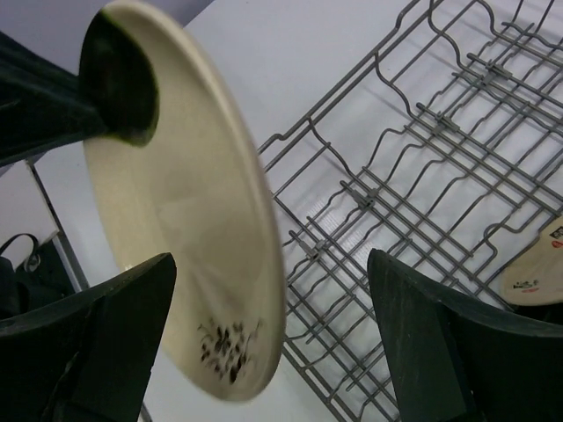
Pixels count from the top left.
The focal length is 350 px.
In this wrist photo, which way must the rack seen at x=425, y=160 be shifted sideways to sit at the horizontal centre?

left

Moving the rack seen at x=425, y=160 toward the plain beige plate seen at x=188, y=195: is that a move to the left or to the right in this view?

left

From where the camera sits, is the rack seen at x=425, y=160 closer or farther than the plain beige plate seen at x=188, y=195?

farther

